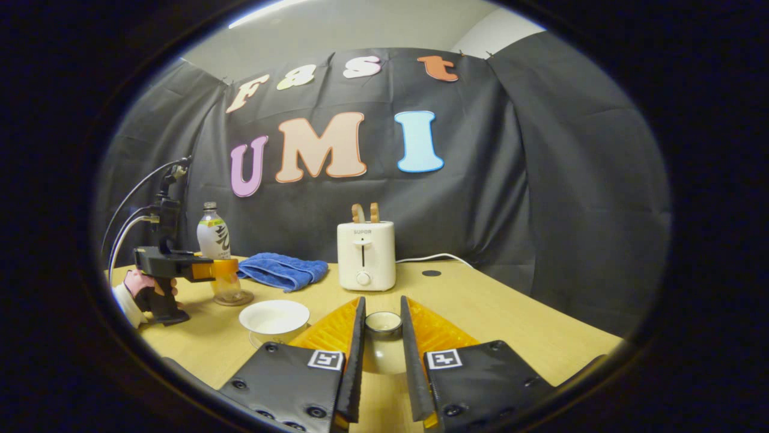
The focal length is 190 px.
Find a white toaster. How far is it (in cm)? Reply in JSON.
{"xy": [364, 238], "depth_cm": 41.3}
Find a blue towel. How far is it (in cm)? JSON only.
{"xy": [286, 272], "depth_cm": 43.1}
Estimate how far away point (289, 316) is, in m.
0.186
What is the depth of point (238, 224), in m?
0.699
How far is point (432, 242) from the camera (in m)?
0.684
